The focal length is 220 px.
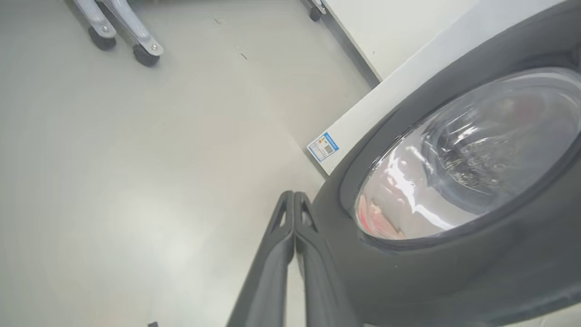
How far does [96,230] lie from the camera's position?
1.320 ft

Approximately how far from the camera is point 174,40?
0.594 metres

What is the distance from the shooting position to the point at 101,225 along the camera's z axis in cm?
41.0

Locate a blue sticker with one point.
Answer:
(323, 146)

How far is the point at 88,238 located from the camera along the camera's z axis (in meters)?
0.391

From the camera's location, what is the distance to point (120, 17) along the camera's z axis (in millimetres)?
519

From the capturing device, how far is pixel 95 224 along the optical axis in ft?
1.328

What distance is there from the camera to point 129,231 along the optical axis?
0.428 metres

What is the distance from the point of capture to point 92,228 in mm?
400

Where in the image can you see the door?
(453,282)
